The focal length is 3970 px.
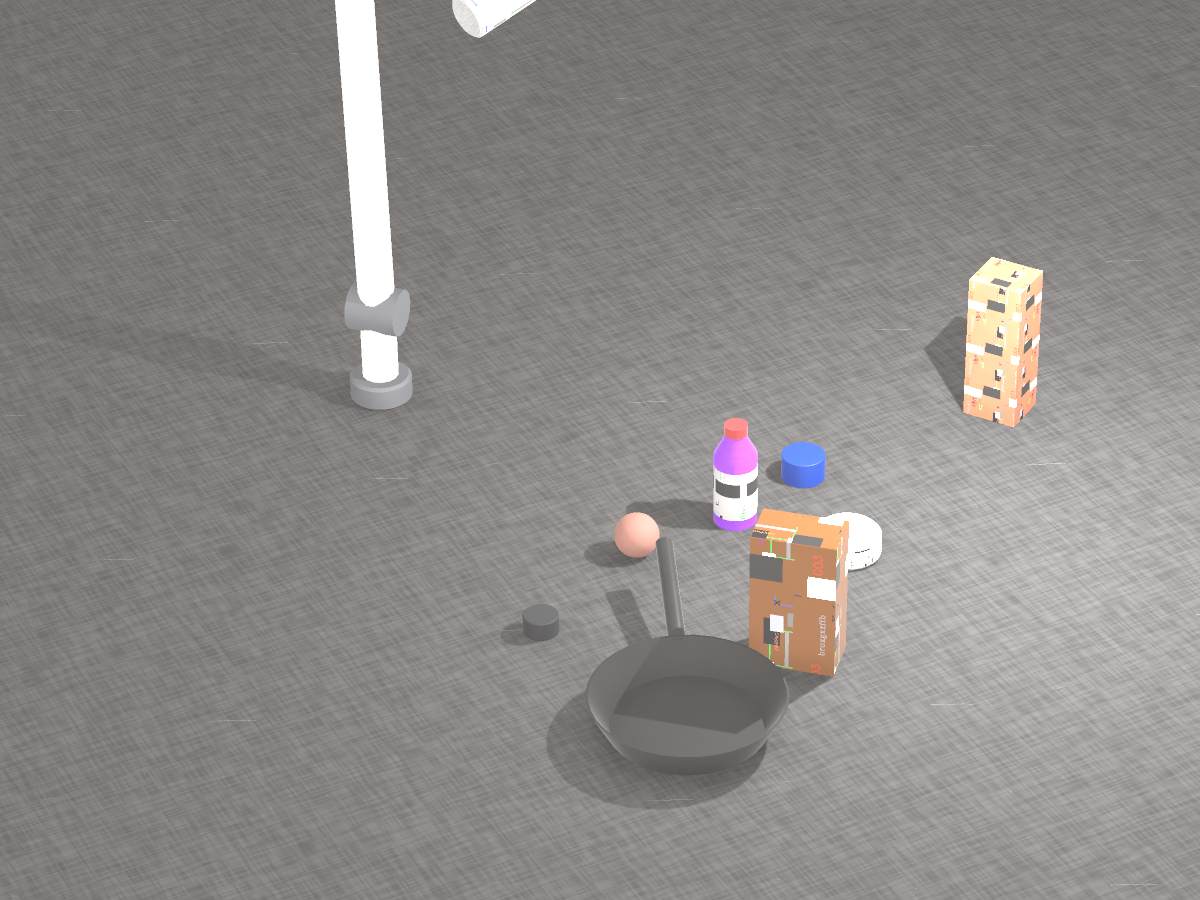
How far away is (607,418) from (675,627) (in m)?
0.546

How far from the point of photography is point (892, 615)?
4.858 m

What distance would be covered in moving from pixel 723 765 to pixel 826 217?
1303 millimetres

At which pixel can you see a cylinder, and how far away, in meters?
(803, 465), 5.076 meters

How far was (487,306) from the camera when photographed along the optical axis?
5.481 metres

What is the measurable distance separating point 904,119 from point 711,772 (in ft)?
5.289

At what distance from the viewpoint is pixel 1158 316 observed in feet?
17.841

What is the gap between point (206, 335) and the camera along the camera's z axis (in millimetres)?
5426

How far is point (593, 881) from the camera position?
4439 millimetres

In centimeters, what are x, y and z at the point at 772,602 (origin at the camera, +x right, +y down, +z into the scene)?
(20.5, 18.2, 472.0)

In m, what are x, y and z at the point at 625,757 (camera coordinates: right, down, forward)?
(0.030, 0.359, 4.626)

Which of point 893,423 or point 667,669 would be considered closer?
point 667,669

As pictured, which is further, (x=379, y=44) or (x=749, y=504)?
(x=379, y=44)

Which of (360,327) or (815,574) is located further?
(360,327)

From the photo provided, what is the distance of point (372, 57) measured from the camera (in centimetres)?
497.7

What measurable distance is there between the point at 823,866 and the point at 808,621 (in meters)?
0.373

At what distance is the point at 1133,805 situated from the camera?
14.898 feet

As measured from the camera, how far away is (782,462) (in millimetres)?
5096
